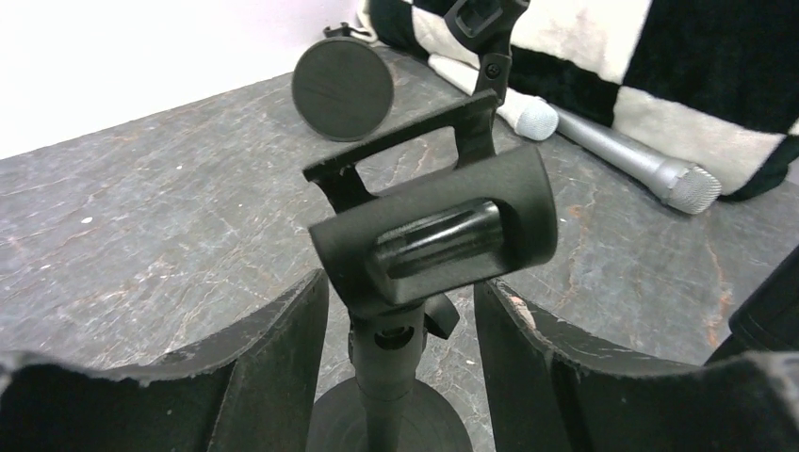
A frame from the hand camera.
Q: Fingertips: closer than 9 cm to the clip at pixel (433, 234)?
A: Yes
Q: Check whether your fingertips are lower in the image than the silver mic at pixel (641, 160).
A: Yes.
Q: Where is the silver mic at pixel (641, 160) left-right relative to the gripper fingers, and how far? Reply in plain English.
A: From here, 25.9 cm right.
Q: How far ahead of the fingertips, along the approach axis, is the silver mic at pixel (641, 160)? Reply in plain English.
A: 25.3 cm.
